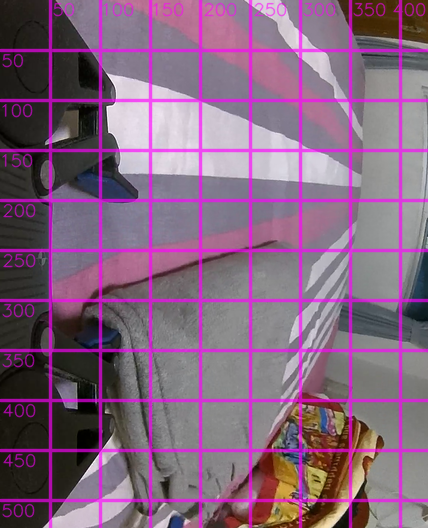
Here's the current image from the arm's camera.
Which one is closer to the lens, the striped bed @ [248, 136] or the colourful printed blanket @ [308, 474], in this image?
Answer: That's the striped bed.
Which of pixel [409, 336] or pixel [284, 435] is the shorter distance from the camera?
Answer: Going with pixel [284, 435].
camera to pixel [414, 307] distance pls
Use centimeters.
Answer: Estimated at 175.1 cm.
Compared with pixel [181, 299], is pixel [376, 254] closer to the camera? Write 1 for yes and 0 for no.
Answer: 0
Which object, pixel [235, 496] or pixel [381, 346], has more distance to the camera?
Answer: I think pixel [381, 346].
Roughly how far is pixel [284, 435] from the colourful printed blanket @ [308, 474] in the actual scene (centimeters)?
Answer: I get 16.5 cm.
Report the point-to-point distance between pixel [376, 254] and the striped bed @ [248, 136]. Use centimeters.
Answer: Straight line: 193.1 cm.
